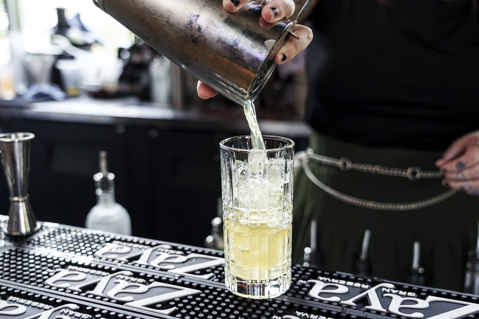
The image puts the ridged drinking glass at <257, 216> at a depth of 71.6 cm.
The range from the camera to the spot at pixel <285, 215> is 73.5 cm.
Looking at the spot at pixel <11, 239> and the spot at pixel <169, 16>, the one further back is the spot at pixel <11, 239>.
